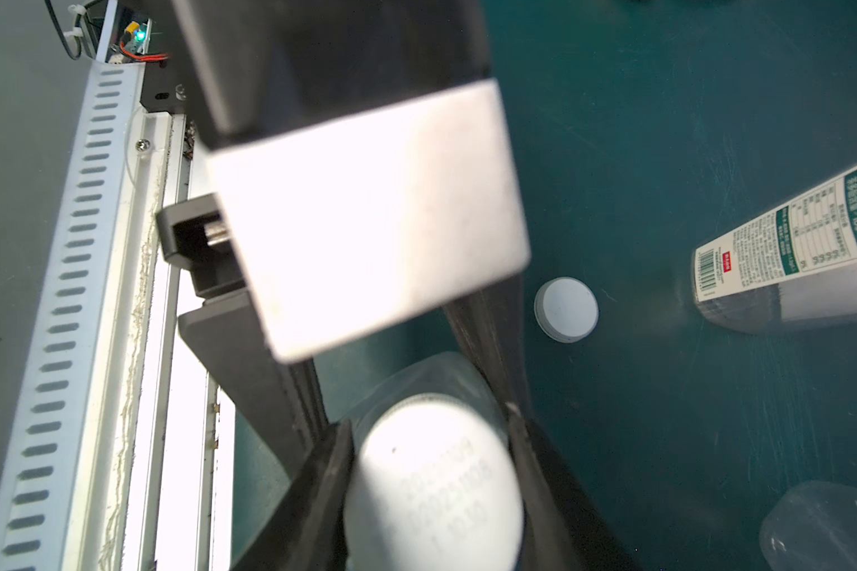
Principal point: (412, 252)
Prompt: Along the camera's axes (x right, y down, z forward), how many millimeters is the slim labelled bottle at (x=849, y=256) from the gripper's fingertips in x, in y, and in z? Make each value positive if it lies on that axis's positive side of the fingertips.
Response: 199, -40, 79

